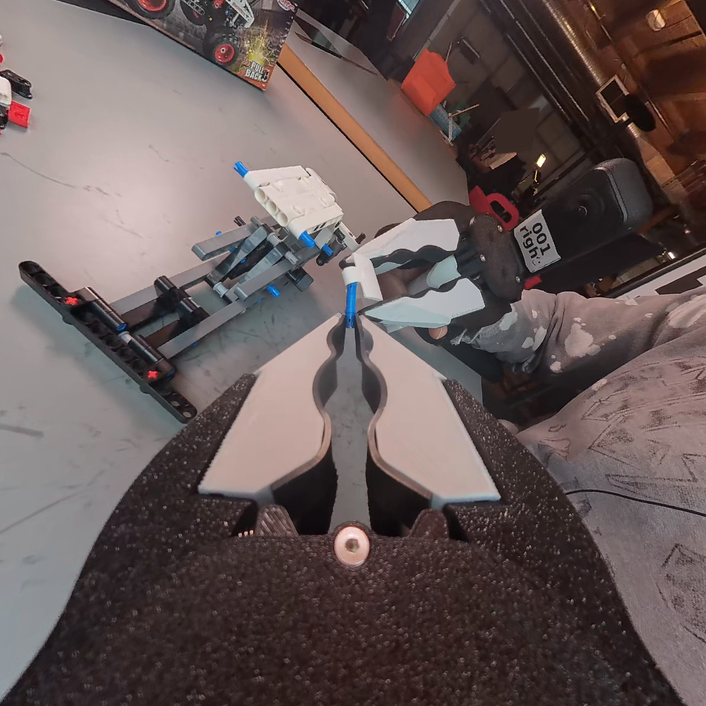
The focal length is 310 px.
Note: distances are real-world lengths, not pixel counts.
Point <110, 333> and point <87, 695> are 0.146 meters apart.
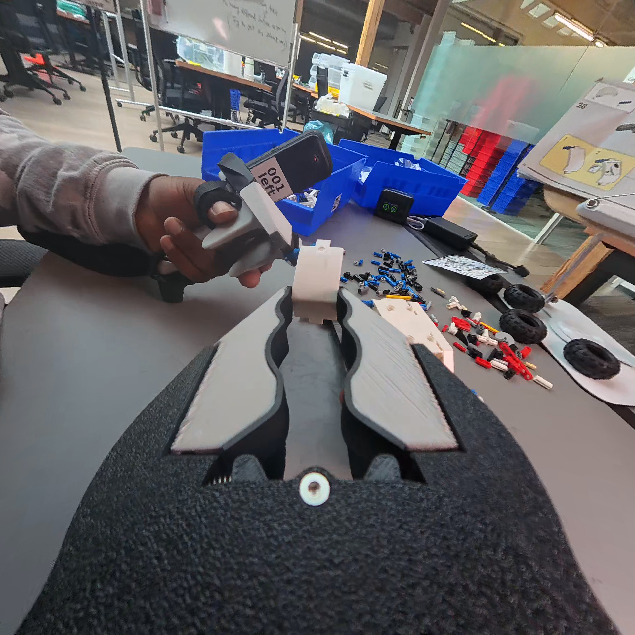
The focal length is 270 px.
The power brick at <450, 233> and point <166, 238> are 0.558 meters apart.
